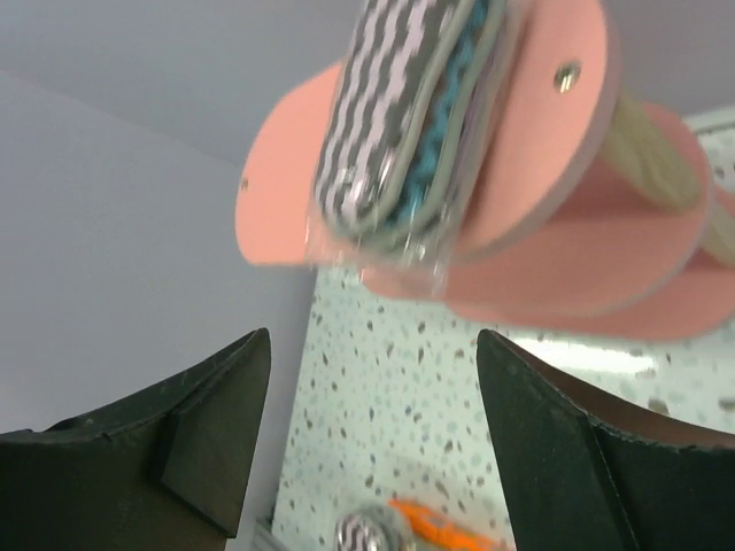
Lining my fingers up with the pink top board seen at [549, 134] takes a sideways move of 85 millimetres to the right.
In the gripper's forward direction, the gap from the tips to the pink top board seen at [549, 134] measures 112 millimetres.
